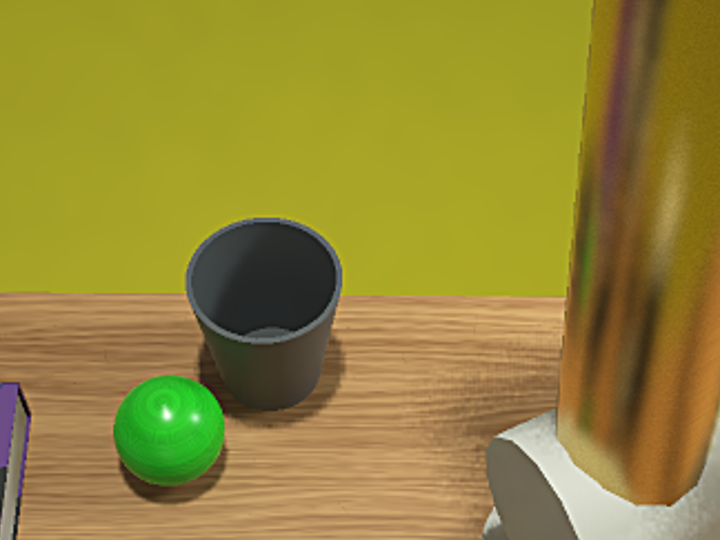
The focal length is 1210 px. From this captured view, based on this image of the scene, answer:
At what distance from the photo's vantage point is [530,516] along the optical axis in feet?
1.654

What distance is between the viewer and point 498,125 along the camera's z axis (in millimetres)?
2108

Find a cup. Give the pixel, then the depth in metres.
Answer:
(265, 301), 0.679 metres

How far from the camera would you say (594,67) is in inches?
14.09

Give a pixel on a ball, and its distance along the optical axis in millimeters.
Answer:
(170, 430), 598 millimeters

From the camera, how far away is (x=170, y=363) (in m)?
0.684

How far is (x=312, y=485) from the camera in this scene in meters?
0.639

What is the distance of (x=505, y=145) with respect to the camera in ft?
6.823

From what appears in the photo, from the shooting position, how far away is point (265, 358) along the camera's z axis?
0.607 metres

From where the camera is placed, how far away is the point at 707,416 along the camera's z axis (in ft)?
1.459
